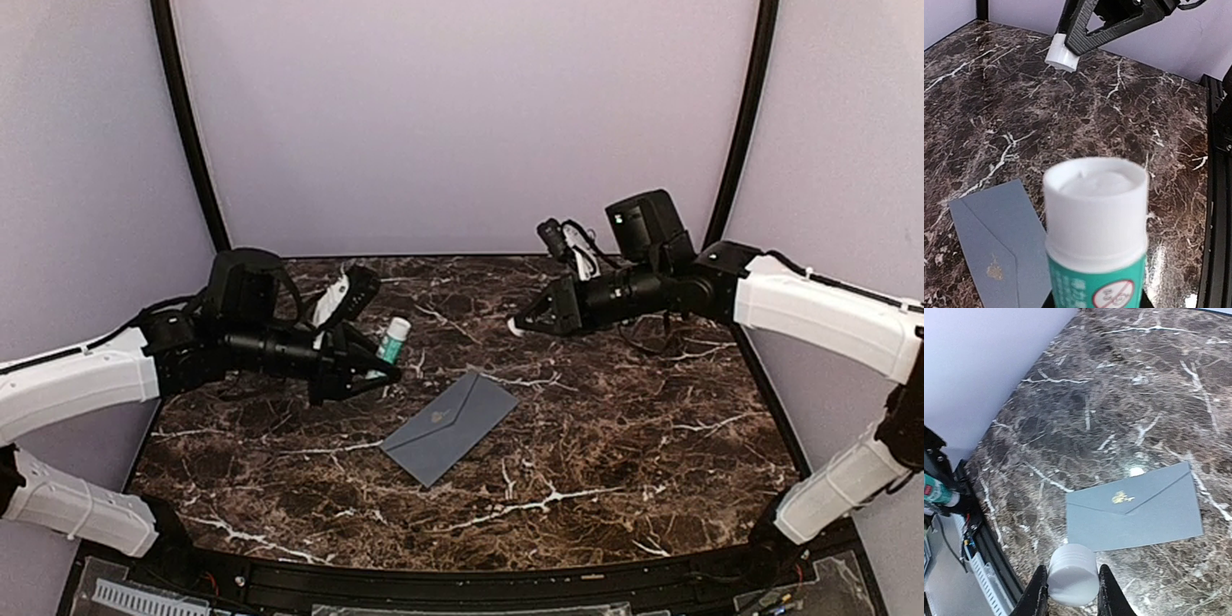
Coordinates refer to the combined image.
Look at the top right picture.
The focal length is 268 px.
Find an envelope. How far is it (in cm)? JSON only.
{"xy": [1001, 263], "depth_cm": 29.2}
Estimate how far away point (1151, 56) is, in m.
0.72
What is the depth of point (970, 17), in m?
0.72
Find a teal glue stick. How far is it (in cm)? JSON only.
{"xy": [1096, 232], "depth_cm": 4.7}
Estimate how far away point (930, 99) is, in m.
0.45
